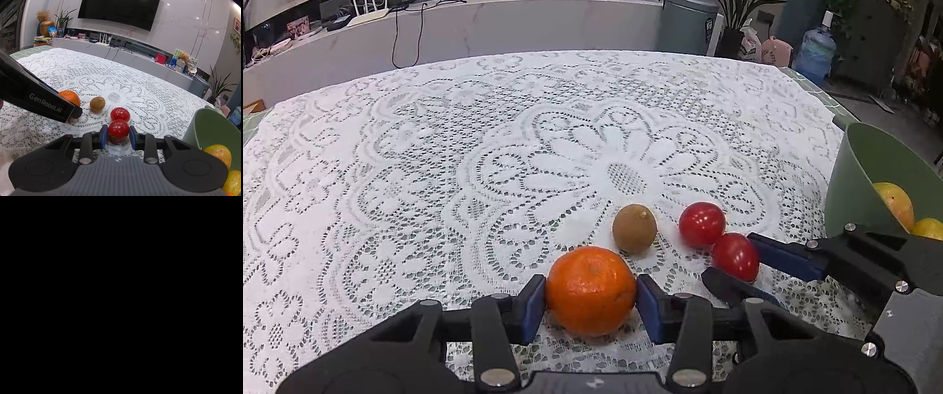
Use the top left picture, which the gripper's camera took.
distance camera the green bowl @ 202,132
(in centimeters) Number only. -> 15.4
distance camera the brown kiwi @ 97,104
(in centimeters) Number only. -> 18.8
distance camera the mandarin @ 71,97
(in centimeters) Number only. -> 15.6
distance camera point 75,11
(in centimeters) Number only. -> 142.1
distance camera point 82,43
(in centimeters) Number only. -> 147.4
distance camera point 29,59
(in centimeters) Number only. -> 31.9
